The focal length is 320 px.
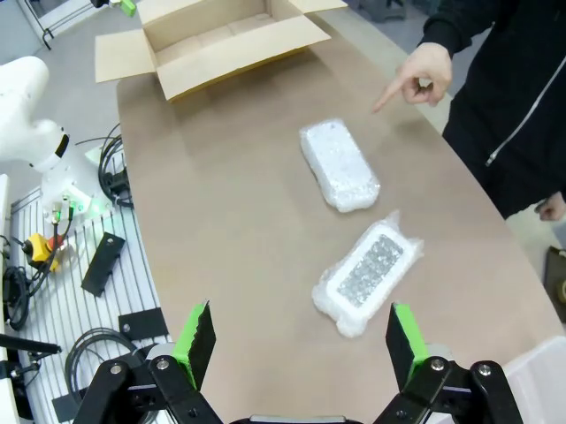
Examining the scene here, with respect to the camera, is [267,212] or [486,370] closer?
[486,370]

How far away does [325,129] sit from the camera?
531 mm

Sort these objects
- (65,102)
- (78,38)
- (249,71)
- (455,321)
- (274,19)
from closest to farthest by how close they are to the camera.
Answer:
(455,321), (249,71), (274,19), (65,102), (78,38)

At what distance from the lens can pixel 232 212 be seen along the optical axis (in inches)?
21.04

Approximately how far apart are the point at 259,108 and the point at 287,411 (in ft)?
1.828

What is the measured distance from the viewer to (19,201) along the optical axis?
0.767m

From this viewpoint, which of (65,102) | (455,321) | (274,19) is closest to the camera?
(455,321)

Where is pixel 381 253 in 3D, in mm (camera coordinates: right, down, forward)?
(138, 49, 431)

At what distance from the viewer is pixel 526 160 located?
1.672 feet

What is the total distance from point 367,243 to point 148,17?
792 millimetres

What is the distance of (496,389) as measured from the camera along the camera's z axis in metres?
0.071

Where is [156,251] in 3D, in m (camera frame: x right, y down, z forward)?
(-0.217, 0.055, 0.515)

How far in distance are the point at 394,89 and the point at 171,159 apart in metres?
0.429

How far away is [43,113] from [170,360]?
299.3 cm

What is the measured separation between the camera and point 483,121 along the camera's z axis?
22.45 inches

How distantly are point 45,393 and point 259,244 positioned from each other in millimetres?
658

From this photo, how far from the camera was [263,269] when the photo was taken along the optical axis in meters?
0.488

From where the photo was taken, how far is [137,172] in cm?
59.1

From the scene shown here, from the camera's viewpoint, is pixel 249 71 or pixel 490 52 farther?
pixel 249 71

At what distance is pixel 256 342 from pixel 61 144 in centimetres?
60.4

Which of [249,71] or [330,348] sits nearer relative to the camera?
[330,348]

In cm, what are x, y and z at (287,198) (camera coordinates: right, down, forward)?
(0.8, -3.5, 53.8)

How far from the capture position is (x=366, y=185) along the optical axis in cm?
48.0
